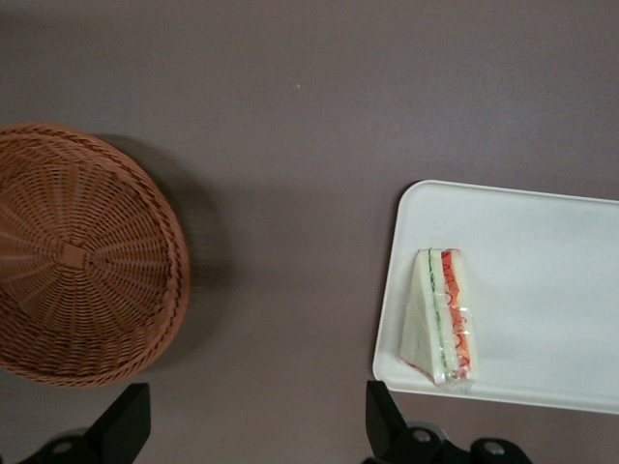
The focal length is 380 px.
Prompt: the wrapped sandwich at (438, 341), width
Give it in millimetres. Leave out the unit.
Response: 75

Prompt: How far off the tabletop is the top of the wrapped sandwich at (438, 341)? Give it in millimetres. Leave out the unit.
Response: 105

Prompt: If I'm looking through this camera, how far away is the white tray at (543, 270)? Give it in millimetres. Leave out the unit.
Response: 441

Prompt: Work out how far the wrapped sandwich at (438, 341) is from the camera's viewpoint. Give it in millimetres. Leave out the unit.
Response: 378

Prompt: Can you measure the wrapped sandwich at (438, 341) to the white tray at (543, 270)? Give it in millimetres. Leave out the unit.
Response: 172

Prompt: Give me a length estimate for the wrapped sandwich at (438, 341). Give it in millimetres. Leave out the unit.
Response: 151

